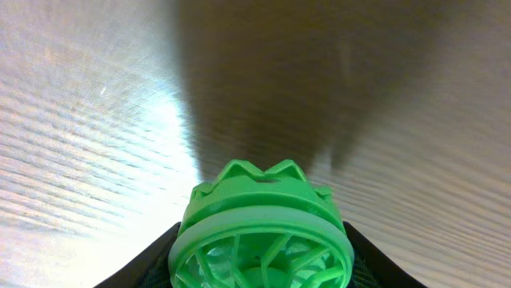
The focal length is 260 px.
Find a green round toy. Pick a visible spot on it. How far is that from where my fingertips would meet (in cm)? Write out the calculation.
Where the fingertips would meet: pixel (254, 236), depth ≈ 9.5 cm
Green round toy: pixel (261, 239), depth ≈ 6.8 cm
Ahead = object depth − fingertip depth = 6.8 − 9.5 = -2.7 cm
Right of the fingertips ≈ 0.2 cm
Down from the fingertips ≈ -0.9 cm
Straight-line distance = √(ahead² + right² + down²) = √((-2.7)² + 0.2² + (-0.9)²) = 2.9 cm
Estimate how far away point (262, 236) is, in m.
0.067
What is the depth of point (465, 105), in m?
0.094
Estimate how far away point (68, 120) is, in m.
0.096
